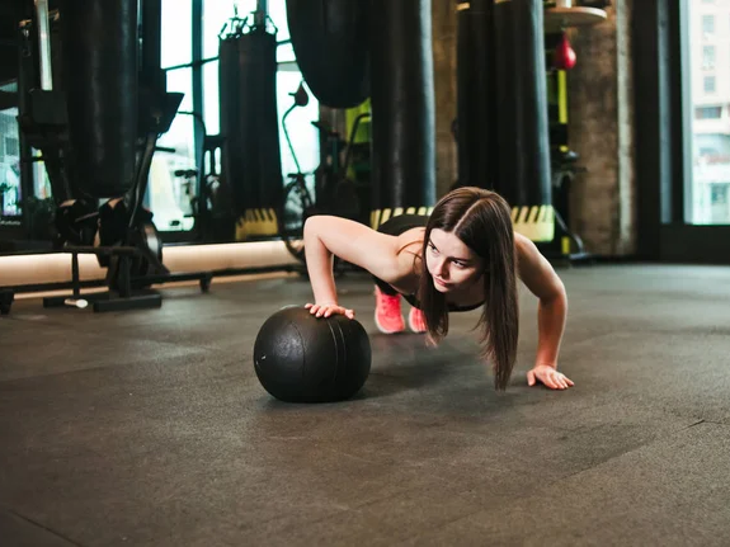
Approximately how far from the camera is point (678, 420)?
1722mm

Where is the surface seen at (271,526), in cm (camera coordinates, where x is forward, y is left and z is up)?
(114, 13, -35)

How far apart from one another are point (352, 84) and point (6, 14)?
200 centimetres

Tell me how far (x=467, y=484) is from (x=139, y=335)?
82.9 inches

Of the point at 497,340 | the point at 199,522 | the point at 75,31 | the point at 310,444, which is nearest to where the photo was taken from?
the point at 199,522

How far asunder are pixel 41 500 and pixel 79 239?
3299mm

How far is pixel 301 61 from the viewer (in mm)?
4144

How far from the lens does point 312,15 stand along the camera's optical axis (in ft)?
13.0

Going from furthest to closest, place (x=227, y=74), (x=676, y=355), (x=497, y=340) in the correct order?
1. (x=227, y=74)
2. (x=676, y=355)
3. (x=497, y=340)

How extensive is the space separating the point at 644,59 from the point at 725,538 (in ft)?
20.9

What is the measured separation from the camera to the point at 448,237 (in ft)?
5.61

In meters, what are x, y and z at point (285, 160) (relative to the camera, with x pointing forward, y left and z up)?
(6.55, 0.64, 0.90)

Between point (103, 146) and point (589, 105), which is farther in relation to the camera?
point (589, 105)

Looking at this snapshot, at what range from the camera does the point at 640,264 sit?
657 cm

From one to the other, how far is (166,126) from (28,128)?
649 millimetres

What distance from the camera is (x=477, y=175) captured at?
17.1 feet

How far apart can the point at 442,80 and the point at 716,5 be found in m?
2.28

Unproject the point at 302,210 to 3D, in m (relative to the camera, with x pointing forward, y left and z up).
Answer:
(5.67, 0.43, 0.44)

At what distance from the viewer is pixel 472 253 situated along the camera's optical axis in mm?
1725

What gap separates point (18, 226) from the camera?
179 inches

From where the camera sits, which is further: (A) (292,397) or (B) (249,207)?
(B) (249,207)

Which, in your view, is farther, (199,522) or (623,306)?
(623,306)

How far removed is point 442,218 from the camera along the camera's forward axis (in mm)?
1722
